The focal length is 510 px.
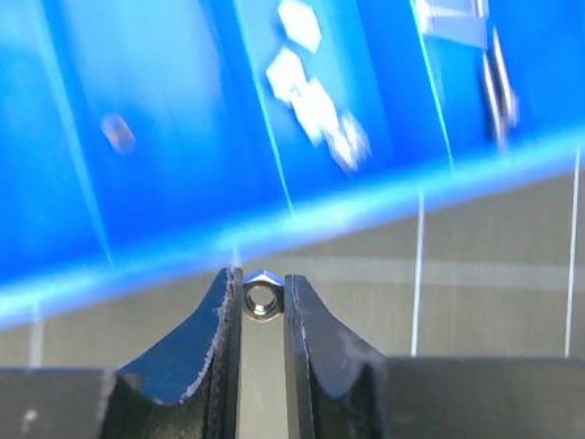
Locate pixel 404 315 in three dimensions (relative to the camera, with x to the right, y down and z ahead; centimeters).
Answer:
(6.7, 5.8, 30.9)

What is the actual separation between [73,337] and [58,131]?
0.110 m

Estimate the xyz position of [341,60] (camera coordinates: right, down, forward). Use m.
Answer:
(0.028, -0.091, 0.297)

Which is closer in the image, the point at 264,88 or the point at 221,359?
the point at 221,359

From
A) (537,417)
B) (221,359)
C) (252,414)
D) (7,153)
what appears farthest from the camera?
(252,414)

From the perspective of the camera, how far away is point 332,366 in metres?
0.080

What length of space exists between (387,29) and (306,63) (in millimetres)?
48

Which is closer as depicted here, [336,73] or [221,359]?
[221,359]

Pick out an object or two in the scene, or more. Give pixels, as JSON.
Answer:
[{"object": "small silver nut", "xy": [260, 299]}]

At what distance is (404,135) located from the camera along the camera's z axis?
28.5 cm

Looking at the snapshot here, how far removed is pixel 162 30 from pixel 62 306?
0.159 meters

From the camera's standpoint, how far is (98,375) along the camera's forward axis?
0.034m

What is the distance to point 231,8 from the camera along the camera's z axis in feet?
0.860

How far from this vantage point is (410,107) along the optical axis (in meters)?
0.272

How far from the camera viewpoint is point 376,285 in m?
0.305

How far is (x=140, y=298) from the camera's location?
27.8 cm

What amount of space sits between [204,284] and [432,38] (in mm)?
196

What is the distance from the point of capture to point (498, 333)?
1.053ft
